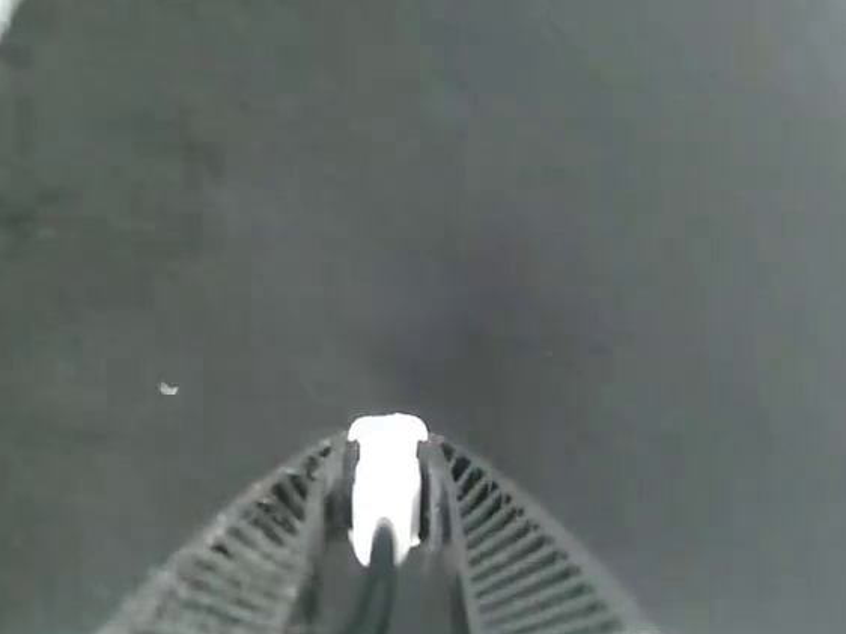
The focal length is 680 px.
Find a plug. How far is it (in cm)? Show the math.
Location: (387, 482)
Edge pixels: (353, 489), (420, 489)
Size in pixels = 420 − 353 = 67 px
Real size ≈ 1.2 cm
Distance from the camera = focal length × real size / size in pixels = 680 × 1.2 / 67 = 12.2 cm
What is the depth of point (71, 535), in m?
0.17
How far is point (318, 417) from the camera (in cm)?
19.7
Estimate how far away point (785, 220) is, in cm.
29.6
